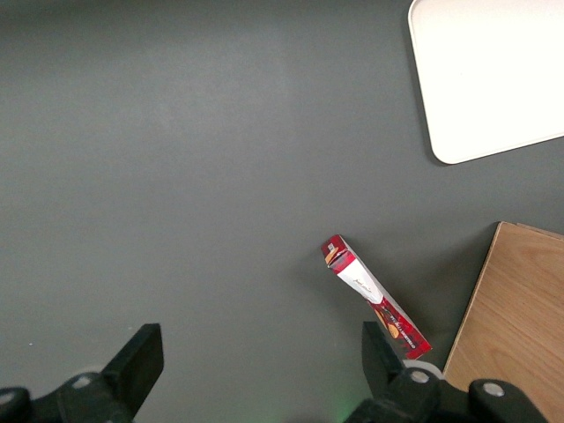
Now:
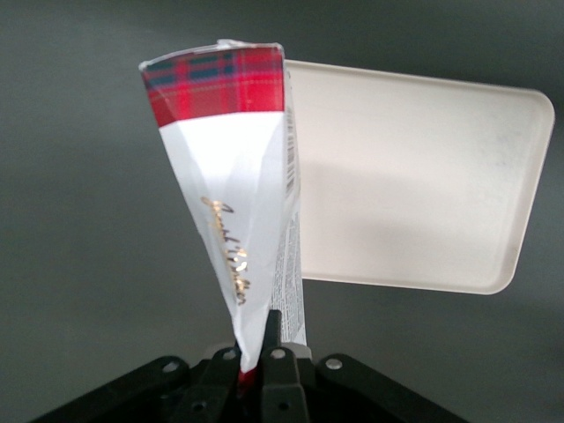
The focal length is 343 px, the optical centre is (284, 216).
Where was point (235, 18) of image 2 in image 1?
out of view
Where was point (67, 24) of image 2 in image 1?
[266, 31]
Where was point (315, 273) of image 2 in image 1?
[502, 146]
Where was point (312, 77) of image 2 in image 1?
out of view
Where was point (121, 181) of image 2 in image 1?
[331, 130]
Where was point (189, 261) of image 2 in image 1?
[397, 174]
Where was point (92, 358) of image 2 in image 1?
hidden
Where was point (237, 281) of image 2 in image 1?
moved
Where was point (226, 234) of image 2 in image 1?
moved
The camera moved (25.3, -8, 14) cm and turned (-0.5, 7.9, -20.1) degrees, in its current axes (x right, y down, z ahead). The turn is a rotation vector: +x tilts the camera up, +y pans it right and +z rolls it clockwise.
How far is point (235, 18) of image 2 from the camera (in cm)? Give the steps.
In image 1: out of view, so can't triangulate
Estimated depth ≈ 39.9 cm
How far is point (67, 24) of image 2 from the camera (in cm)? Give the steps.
In image 1: (266, 31)
Lens distortion: small
With the camera's turn undone = (266, 31) rotated by (0.5, -7.9, 20.1) degrees = (285, 23)
Shift in x = 285 - 67 = 218 px
Pixels from centre = 285 - 284 = 1 px
Depth = (focal length · move right - pixels from centre · move ahead) / shift = (343 · 25.3 - 1 · 14) / 218 = (8677.9 - 14) / 218 = 8663.9 / 218 = 39.7 cm
